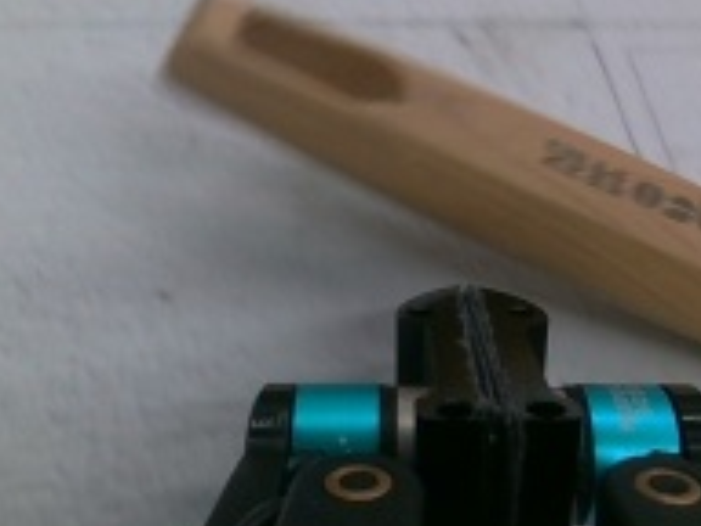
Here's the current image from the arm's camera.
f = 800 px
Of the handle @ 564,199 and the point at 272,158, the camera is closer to the handle @ 564,199.
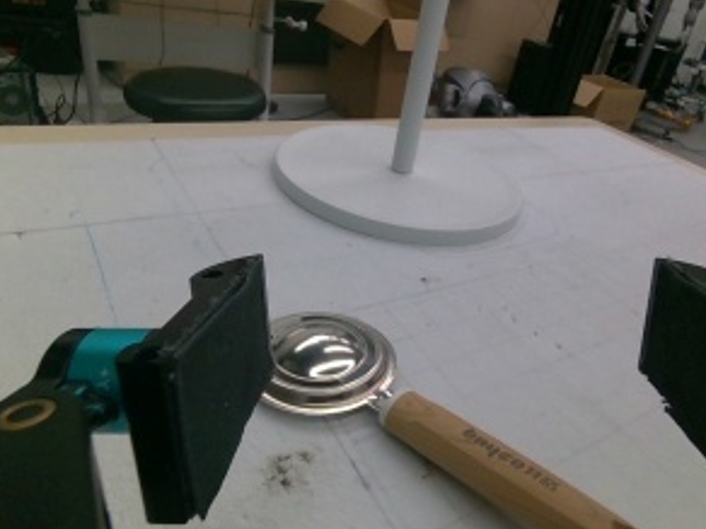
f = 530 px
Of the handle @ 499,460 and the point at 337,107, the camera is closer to the handle @ 499,460.
